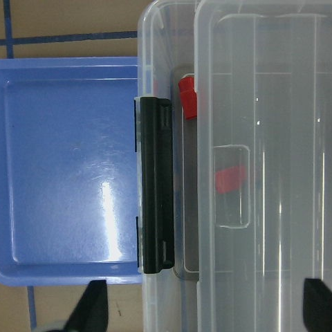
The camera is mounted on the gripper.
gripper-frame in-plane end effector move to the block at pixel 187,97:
left by 5 mm, then up by 125 mm
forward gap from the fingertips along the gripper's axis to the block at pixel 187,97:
308 mm
